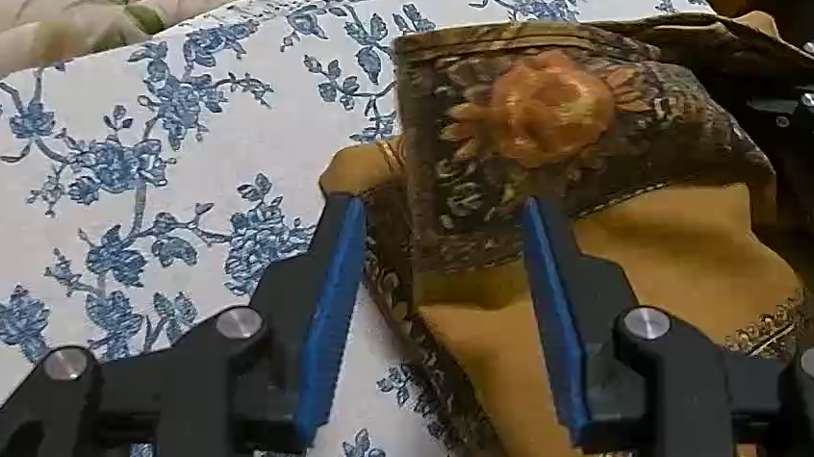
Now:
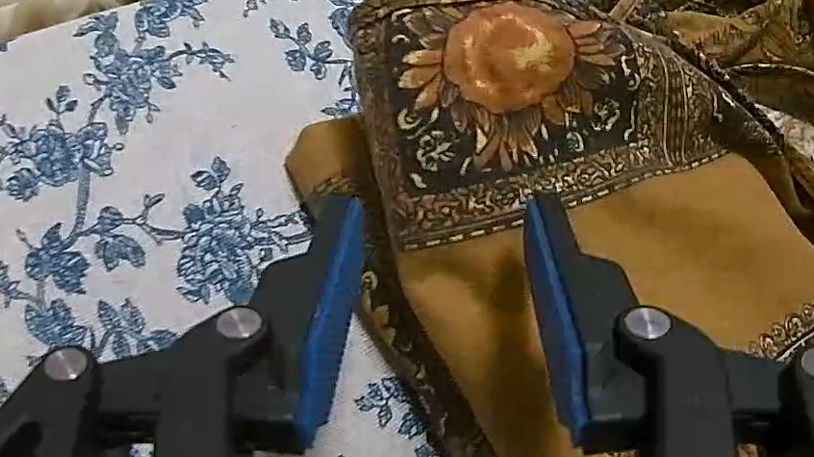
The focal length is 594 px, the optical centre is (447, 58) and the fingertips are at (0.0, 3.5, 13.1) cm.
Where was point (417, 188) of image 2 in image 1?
[445, 228]
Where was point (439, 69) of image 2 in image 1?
[480, 126]
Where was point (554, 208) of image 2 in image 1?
[556, 213]
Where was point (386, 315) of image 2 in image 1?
[405, 310]
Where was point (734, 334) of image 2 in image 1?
[718, 331]
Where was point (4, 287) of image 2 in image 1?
[66, 279]
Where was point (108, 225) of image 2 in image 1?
[163, 228]
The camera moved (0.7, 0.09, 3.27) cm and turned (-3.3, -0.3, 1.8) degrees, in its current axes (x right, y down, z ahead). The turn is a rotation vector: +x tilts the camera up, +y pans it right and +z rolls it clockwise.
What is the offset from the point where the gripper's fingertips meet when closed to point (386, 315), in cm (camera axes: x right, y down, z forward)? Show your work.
Same point in image 1: (405, 310)
Lens distortion: large, but it has little effect on this depth
Without the rotation = (405, 310) rotated by (3.3, 0.3, -1.8) degrees = (416, 272)
Disparity in y = 272 - 315 = -43 px
Pixels from centre = 272 - 58 = 214 px
Depth = (focal length * move down - pixels from centre * move ahead) / disparity = (594 * 0.09 - 214 * 3.27) / (-43) = (53.46 - 699.78) / (-43) = -646.32 / (-43) = 15.0 cm
Right of the camera: about -1.7 cm
Down from the camera: about 7.0 cm
From the fingertips = (right, down, depth) - fingertips = (-1.7, 7.0, 15.0) - (0.0, 3.5, 13.1) = (-1.7, 3.5, 1.9) cm
Between the fingers? no
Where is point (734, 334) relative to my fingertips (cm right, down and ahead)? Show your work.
Same point in image 1: (718, 331)
Lens distortion: large, but it has little effect on this depth
Without the rotation = (718, 331) rotated by (3.3, 0.3, -1.8) degrees = (723, 283)
Disparity in y = 283 - 334 = -51 px
Pixels from centre = 283 - 58 = 225 px
Depth = (focal length * move down - pixels from centre * move ahead) / disparity = (594 * 0.09 - 225 * 3.27) / (-51) = (53.46 - 735.75) / (-51) = -682.29 / (-51) = 13.4 cm
Right of the camera: about 7.7 cm
Down from the camera: about 7.4 cm
From the fingertips = (right, down, depth) - fingertips = (7.7, 7.4, 13.4) - (0.0, 3.5, 13.1) = (7.7, 3.9, 0.3) cm
Between the fingers? no
